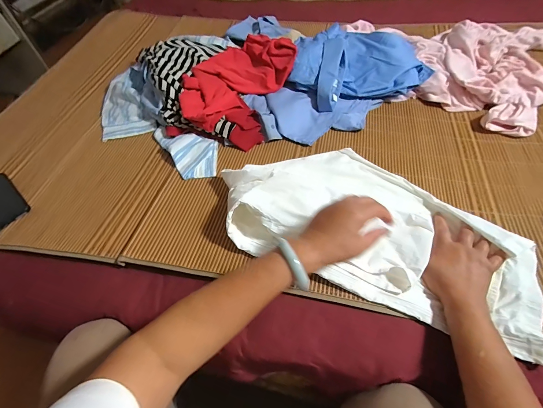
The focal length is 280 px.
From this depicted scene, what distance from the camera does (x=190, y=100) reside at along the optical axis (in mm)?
676

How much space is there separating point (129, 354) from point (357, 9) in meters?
1.326

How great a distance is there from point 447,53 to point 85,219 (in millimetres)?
980

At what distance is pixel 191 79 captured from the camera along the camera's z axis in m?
0.705

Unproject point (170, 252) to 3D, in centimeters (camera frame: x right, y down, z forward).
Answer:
(-18.1, 8.7, 50.3)

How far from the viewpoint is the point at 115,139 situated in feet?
2.288

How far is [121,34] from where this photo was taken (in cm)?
98.1

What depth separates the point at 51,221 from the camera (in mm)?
552

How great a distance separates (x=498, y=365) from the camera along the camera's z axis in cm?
32.7

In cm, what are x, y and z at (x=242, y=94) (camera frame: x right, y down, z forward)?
(-7.5, -28.2, 72.8)

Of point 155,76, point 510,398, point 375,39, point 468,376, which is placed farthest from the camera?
point 375,39

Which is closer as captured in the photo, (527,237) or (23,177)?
(527,237)

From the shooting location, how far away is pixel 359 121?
67.5 cm

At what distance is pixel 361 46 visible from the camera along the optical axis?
75.1 cm

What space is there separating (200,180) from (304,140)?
0.840ft

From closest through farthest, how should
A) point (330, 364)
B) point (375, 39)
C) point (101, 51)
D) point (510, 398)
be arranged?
point (510, 398) → point (330, 364) → point (375, 39) → point (101, 51)

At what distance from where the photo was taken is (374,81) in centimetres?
71.8

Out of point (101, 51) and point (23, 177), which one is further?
point (101, 51)

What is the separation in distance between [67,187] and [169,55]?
43.2cm

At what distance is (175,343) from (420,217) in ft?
1.404

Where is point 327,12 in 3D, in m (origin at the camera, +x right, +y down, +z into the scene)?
(0.221, -0.760, 1.118)

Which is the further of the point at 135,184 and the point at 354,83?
the point at 354,83

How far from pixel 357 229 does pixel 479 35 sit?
829mm
